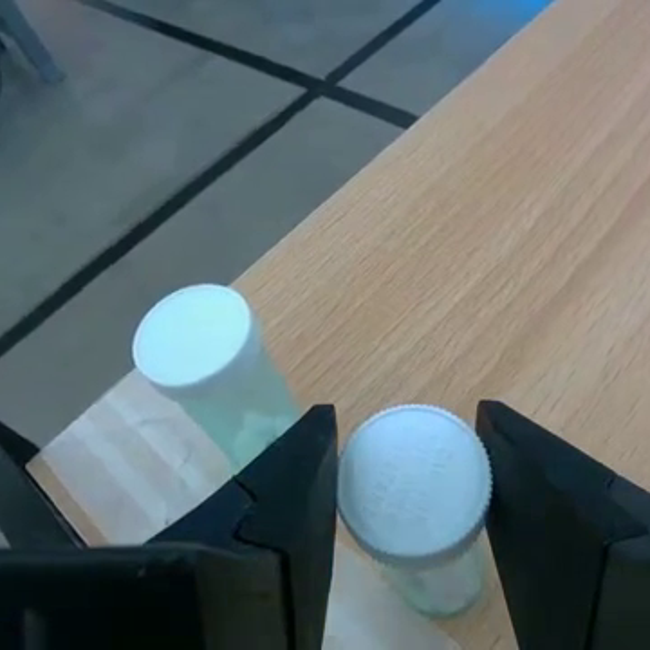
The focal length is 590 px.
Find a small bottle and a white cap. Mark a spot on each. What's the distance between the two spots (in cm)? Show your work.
Small bottle: pixel (201, 352), depth ~ 11.7 cm
White cap: pixel (412, 461), depth ~ 9.2 cm
Offset in the image plane ~ 4.3 cm
Depth offset = 11.7 - 9.2 = 2.5 cm
Distance = sqrt(offset in the image plane**2 + depth offset**2) = sqrt(4.3**2 + 2.5**2) = 5.0 cm
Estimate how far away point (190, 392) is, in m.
0.116
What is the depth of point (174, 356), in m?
0.117
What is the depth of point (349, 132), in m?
1.714
